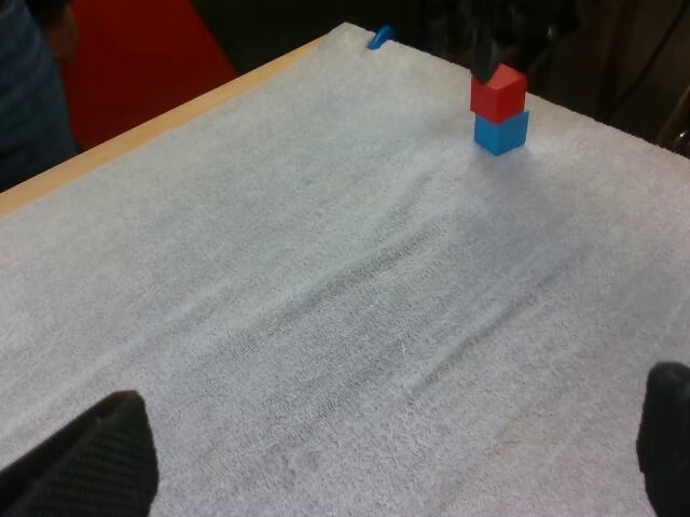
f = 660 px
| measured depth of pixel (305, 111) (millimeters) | 777 |
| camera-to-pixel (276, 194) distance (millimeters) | 666 |
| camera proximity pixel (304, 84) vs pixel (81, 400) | pixel (81, 400) |
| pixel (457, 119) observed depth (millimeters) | 750 |
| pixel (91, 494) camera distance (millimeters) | 80 |
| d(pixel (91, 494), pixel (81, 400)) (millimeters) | 460 |
